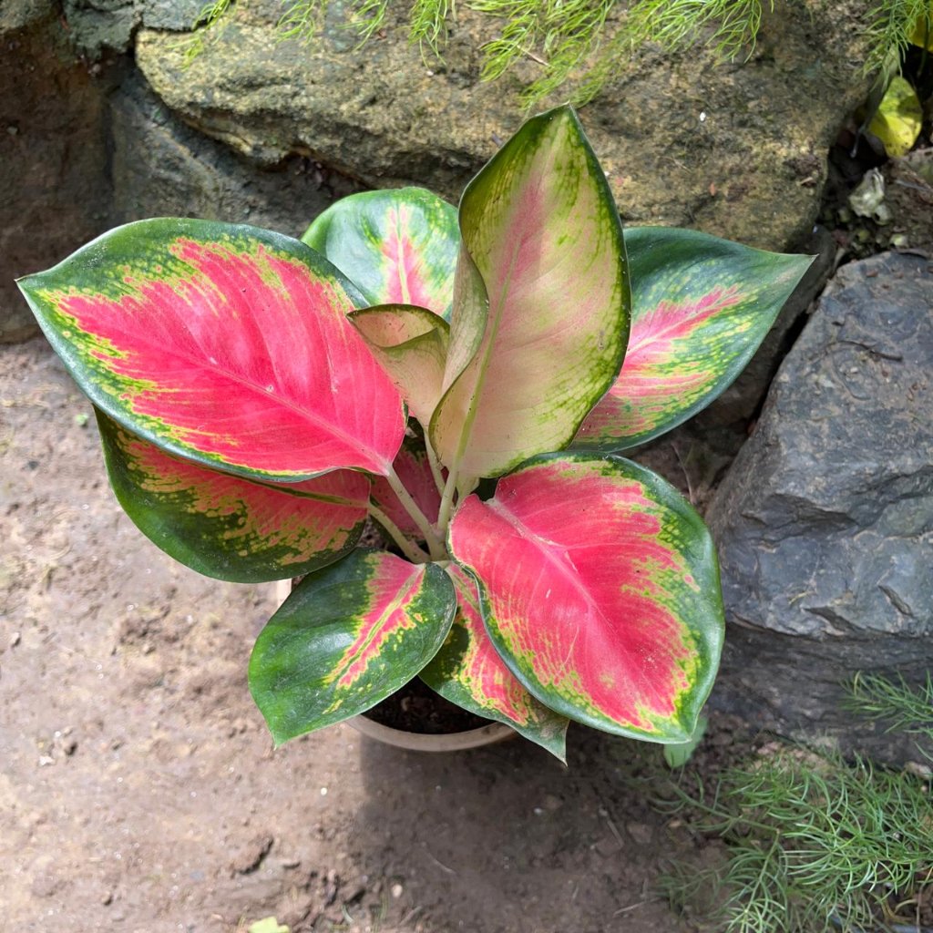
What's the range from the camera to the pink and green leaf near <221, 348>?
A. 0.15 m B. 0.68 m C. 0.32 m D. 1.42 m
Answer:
B
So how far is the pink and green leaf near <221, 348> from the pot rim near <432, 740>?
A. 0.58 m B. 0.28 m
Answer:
B
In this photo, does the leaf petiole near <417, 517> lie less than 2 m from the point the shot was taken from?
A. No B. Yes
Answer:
B
